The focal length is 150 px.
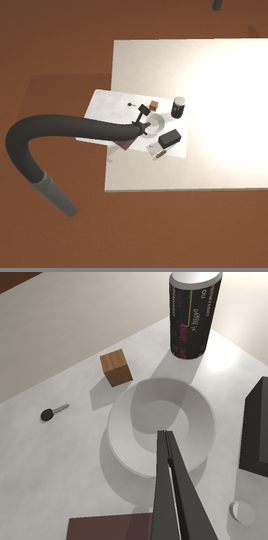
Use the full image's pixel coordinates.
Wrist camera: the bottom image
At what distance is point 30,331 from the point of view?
44.6 centimetres

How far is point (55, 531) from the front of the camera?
0.196 metres

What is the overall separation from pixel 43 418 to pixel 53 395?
0.050 metres

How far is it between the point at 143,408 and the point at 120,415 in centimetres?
3.7

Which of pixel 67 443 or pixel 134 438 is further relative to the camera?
pixel 67 443

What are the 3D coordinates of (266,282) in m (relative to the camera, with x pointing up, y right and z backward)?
(0.293, 0.313, -0.340)

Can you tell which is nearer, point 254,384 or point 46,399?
point 254,384

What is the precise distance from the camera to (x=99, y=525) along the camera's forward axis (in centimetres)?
18.3

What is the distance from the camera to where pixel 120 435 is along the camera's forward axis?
221 mm

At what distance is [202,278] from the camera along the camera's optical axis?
0.581 ft

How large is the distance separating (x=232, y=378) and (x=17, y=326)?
0.582 m

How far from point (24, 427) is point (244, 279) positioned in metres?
0.590

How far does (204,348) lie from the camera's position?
26.2 cm

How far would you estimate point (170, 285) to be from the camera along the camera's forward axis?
196 millimetres

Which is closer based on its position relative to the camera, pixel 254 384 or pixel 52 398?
pixel 254 384

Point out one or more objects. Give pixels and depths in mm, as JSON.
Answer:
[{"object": "key", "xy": [51, 413], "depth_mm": 283}, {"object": "can", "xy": [192, 311], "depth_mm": 199}, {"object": "cap", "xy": [242, 512], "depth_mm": 150}, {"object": "plate", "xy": [160, 413], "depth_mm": 234}]

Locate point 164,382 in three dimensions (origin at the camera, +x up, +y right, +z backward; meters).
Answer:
(0.037, 0.049, -0.243)

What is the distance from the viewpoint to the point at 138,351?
31.8 centimetres
